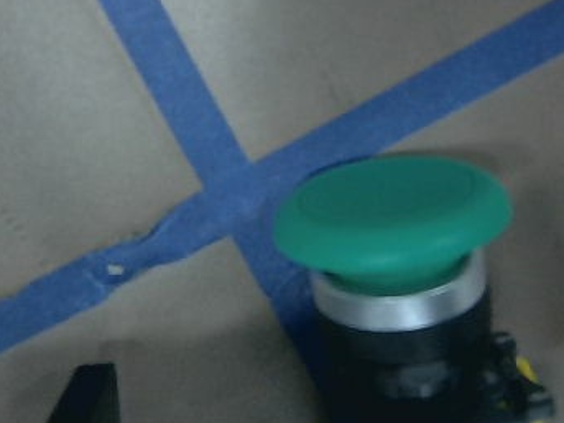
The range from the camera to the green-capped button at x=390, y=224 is 4.8 inches.
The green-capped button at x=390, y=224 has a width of 1.5 inches.
